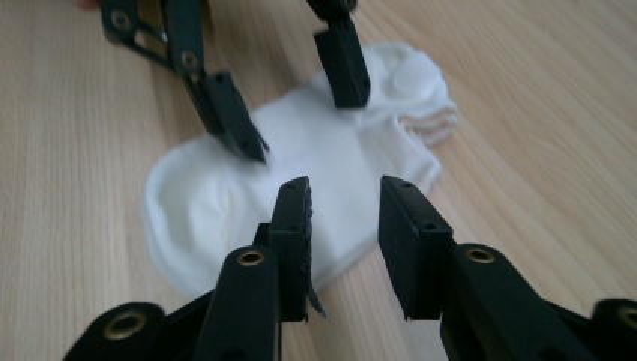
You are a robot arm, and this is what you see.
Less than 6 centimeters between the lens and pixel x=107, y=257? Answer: no
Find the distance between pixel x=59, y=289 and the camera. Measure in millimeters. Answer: 116 millimeters
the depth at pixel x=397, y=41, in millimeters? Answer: 217 millimeters
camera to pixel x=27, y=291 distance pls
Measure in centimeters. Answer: 11.4 centimeters
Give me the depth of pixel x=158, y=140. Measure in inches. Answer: 6.0 inches
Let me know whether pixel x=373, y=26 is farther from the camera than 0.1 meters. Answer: yes
